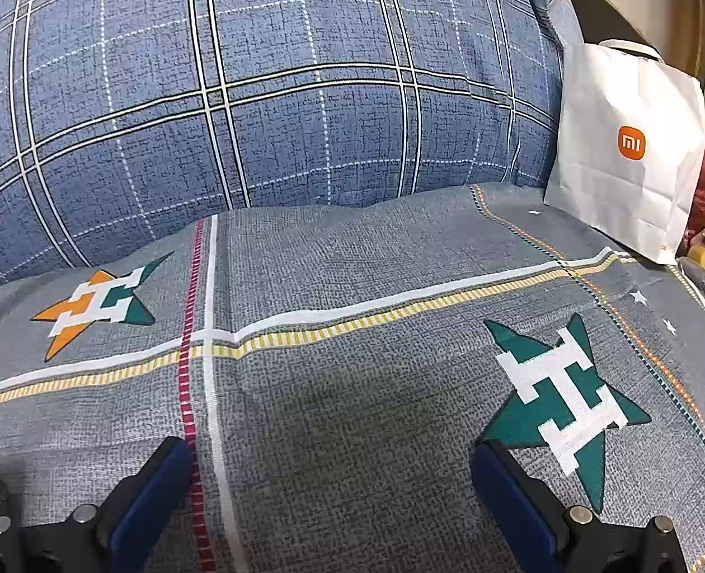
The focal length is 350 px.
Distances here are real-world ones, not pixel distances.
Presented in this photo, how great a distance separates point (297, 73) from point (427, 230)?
6.23 inches

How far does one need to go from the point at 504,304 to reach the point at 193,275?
176 mm

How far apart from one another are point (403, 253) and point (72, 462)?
203mm

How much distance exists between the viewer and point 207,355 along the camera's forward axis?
13.5cm

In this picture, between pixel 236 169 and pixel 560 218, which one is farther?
pixel 560 218

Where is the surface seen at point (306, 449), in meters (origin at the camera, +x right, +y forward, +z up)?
(-0.015, 0.107, -0.055)

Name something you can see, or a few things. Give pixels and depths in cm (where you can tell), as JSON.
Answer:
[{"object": "grey star-patterned bedsheet", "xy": [351, 283], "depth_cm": 18.1}, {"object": "white paper bag", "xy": [625, 155]}, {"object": "blue plaid pillow", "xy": [211, 76], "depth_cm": 20.8}]

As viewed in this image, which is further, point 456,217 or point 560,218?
point 560,218

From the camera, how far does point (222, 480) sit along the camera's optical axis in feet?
0.307

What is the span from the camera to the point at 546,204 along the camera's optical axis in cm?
34.8

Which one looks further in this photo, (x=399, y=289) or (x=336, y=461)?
(x=399, y=289)

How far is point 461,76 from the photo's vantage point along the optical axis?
27.8 centimetres

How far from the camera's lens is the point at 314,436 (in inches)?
4.37

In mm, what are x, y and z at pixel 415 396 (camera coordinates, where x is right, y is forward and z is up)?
(25, 127, -42)

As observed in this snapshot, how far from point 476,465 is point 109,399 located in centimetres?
14.8

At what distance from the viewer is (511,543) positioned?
6.6 cm

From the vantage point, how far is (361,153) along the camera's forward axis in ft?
0.912

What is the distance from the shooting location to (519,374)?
0.456 ft
